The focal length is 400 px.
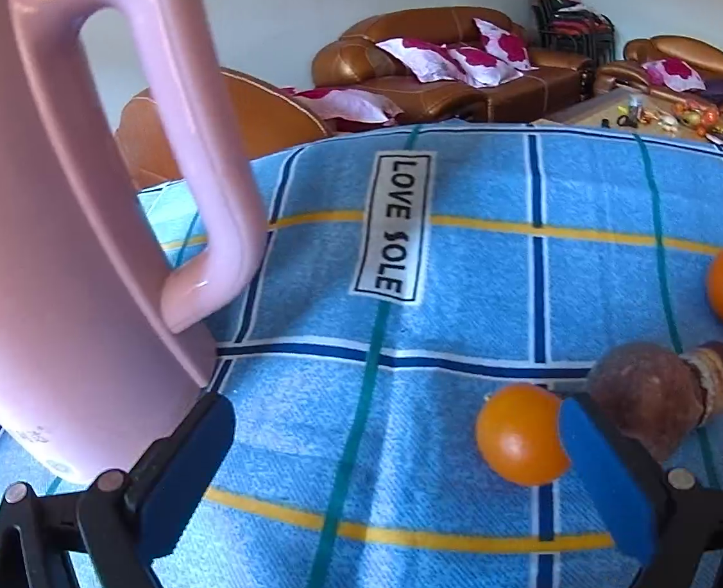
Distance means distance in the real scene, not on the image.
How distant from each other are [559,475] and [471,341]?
8.0 cm

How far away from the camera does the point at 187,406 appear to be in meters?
0.175

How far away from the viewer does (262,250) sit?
0.148m

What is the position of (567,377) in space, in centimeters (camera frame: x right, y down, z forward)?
(9.2, 3.9, 15.7)

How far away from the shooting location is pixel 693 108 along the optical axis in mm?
1237

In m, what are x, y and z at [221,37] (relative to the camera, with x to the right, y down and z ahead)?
(-0.776, -1.344, 1.665)

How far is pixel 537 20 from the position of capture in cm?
283.6

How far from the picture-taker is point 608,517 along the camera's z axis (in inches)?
2.62

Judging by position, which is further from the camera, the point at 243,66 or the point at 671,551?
the point at 243,66

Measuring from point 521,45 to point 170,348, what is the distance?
3241 millimetres

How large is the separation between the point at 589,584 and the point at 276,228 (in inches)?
9.32

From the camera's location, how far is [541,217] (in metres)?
0.198

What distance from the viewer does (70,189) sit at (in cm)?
10.7

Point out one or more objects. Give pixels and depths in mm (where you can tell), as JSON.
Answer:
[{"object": "pink kettle", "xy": [22, 205]}, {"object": "small orange", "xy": [519, 443], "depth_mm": 113}]

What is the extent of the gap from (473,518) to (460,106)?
189.8 centimetres

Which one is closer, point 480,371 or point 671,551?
point 671,551

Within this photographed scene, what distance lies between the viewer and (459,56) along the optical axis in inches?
77.84

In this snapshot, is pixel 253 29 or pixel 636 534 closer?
pixel 636 534
